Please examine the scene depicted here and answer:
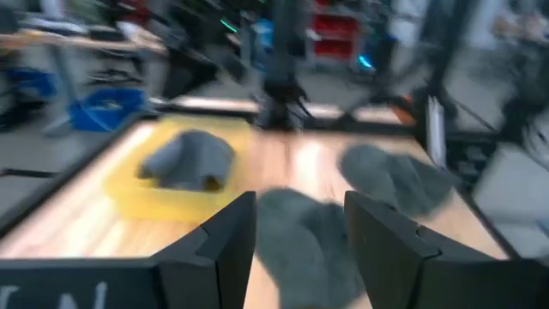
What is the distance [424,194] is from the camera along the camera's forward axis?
498 millimetres

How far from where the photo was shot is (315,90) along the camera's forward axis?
13.423 feet

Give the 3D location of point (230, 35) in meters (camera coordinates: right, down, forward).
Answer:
(-0.063, -0.164, 0.372)

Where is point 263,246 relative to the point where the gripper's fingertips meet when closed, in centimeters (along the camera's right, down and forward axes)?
(-2.9, 10.8, 28.7)

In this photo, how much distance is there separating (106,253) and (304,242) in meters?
0.275

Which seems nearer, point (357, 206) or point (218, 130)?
point (357, 206)

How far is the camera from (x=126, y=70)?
396.9 cm

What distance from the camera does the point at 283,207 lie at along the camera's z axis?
1.451 feet

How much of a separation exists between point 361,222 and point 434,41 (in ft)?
2.448

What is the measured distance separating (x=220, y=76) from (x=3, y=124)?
3457mm

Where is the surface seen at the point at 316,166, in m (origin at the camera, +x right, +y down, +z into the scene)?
(0.088, 0.020, 0.614)

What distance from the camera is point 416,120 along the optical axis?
0.770m

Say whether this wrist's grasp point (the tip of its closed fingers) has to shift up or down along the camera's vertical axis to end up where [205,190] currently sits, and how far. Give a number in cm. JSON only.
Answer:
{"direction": "down", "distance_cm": 3.4}

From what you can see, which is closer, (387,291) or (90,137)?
(387,291)

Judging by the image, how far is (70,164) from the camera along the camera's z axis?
53.5cm

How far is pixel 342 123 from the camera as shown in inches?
30.71

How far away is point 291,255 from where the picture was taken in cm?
38.2

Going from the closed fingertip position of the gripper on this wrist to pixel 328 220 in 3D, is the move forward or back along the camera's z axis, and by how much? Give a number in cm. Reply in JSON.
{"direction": "forward", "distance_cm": 29.0}

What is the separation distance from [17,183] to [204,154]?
7.941 ft

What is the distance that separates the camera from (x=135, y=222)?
43.0cm

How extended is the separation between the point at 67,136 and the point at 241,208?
10.798 feet

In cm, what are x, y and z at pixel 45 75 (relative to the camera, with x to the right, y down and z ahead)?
(-245.3, -87.3, 290.7)

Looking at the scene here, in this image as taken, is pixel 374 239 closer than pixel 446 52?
Yes

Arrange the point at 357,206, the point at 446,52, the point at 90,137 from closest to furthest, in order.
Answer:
the point at 357,206, the point at 446,52, the point at 90,137

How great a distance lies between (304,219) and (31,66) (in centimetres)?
374.7

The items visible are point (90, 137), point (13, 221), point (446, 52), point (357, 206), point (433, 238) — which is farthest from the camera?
point (90, 137)

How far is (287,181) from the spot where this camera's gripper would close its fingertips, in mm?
451
